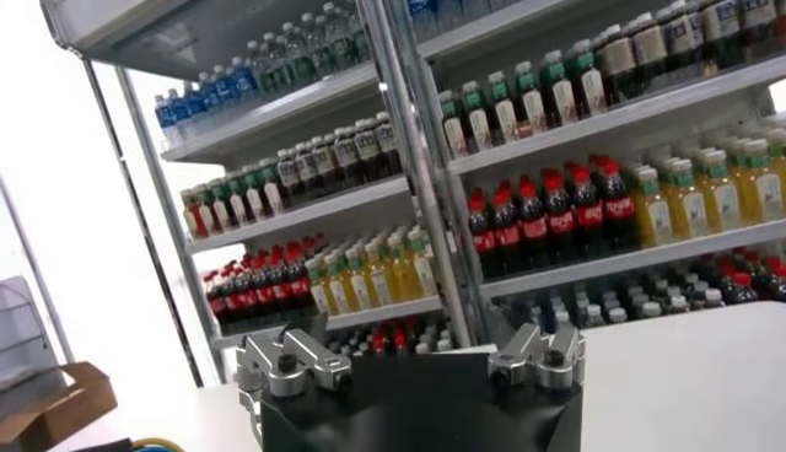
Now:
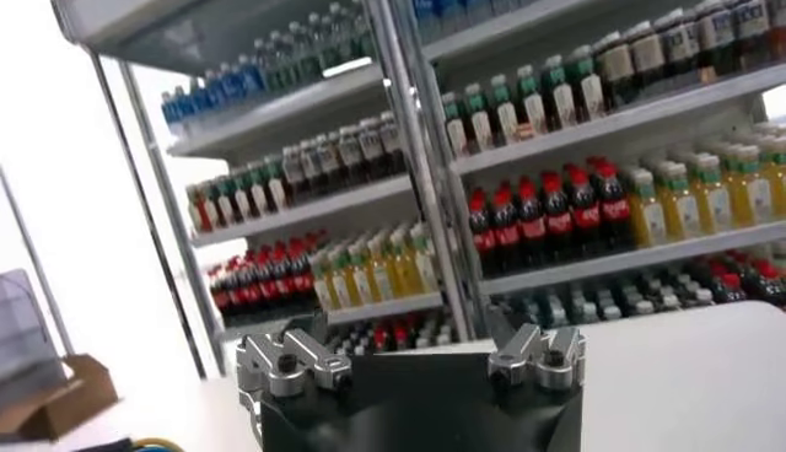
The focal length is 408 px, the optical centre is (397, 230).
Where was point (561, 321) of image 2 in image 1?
[565, 324]
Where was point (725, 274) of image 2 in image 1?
[735, 273]
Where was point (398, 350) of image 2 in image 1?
[398, 354]
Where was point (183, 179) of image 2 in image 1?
[179, 184]
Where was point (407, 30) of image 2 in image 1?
[401, 27]
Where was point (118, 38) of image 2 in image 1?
[110, 42]
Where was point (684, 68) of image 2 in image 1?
[687, 60]
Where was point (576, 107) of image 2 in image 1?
[577, 103]
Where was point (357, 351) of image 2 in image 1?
[357, 356]
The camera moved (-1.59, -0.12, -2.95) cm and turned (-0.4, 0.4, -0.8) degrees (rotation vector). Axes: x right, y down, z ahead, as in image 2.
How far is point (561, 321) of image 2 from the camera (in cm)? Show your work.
Same point in image 1: (565, 324)
Lens distortion: small
With the camera's turn undone = (565, 324) rotated by (0.4, -0.4, 0.8) degrees = (560, 323)
Disparity in y = 323 - 321 = 2 px, too small to triangulate
Depth by eye: about 111.4 cm
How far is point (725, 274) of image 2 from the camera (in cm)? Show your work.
Same point in image 1: (735, 273)
Lens distortion: small
With the camera's turn undone = (735, 273) rotated by (0.4, -0.4, 0.8) degrees = (729, 275)
Disparity in x = 729 - 725 = 4 px, too small to triangulate
Depth by eye: about 103.2 cm
